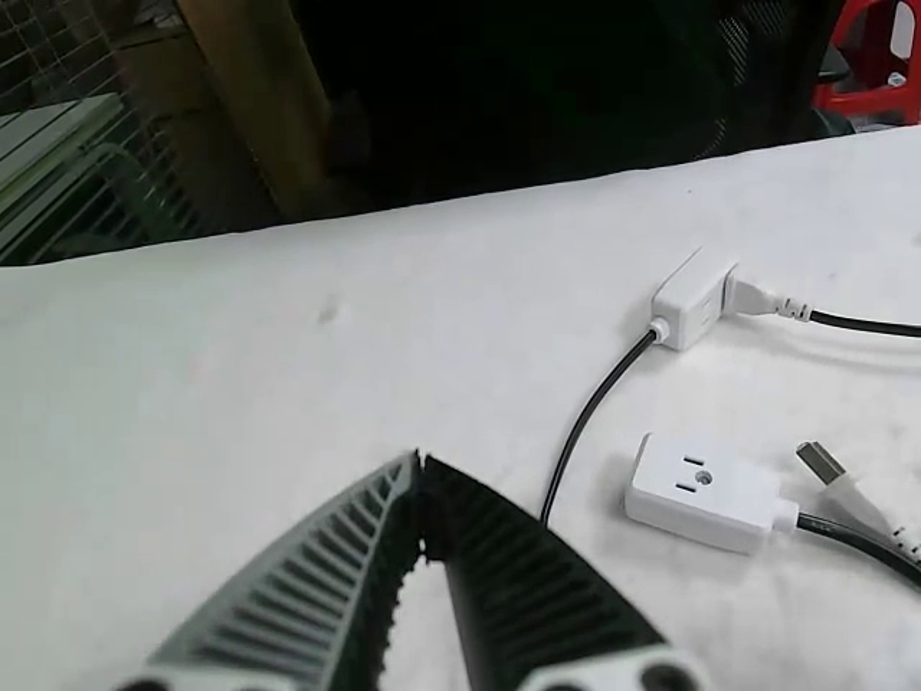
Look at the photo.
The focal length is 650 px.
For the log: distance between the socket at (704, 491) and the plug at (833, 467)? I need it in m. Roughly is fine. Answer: ~0.05 metres.
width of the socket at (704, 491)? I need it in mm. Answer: ~34 millimetres.
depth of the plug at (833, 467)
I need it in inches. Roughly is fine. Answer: ~9 inches.
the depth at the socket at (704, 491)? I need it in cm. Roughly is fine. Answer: ~23 centimetres.
